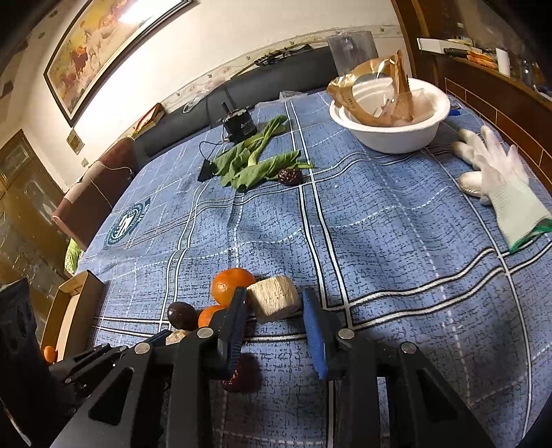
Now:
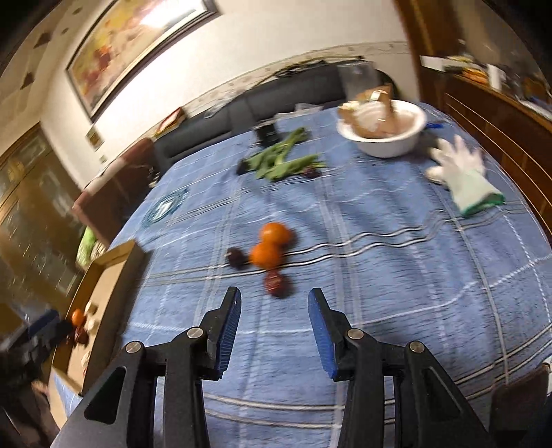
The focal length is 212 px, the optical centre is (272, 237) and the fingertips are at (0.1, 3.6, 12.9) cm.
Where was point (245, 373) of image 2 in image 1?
out of view
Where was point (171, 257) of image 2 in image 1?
[123, 296]
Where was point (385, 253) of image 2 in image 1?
[407, 330]
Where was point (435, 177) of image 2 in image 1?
[472, 188]
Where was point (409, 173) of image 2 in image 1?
[434, 179]
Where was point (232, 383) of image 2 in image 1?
out of view
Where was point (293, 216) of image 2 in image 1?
[263, 252]
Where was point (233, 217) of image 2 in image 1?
[187, 246]
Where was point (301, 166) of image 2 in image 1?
[279, 168]
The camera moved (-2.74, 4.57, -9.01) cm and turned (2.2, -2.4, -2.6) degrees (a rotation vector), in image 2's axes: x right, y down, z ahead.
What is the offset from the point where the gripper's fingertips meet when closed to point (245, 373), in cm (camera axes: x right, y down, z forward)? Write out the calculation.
In image 1: out of view, so can't triangulate
Estimated depth ≈ 15.5 cm
Right of the camera ≈ -2.3 cm
Down from the camera ≈ 11.7 cm
Offset = (right, down, depth) - fingertips = (-2.3, 11.7, 15.5) - (0.1, 3.6, 12.9) = (-2.4, 8.1, 2.6) cm
Is that point where the fingertips would close? no
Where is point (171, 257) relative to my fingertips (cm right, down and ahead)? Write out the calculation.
In image 1: (123, 296)
Lens distortion: too large to triangulate
Estimated depth ≈ 31.9 cm
Right of the camera ≈ -16.6 cm
Down from the camera ≈ 3.3 cm
Offset = (right, down, depth) - fingertips = (-16.6, 3.3, 31.9) - (0.1, 3.6, 12.9) = (-16.7, -0.3, 19.0) cm
Is that point where the fingertips would close? no
